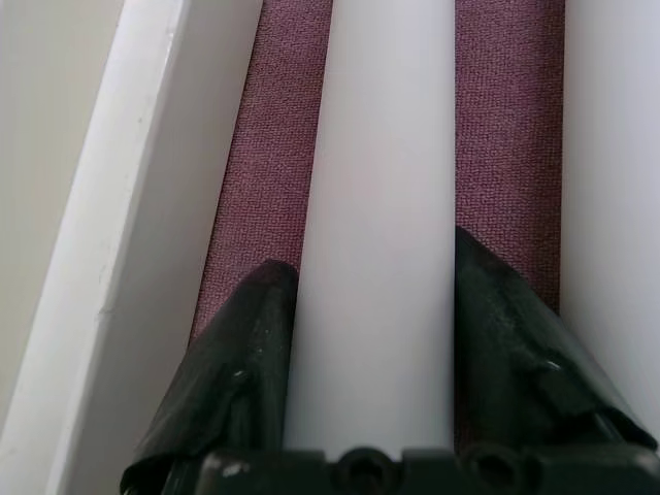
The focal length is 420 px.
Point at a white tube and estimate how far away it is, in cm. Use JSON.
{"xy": [369, 382], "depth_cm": 7.3}
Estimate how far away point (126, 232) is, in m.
0.072
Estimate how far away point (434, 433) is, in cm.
7.2
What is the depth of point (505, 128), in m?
0.106
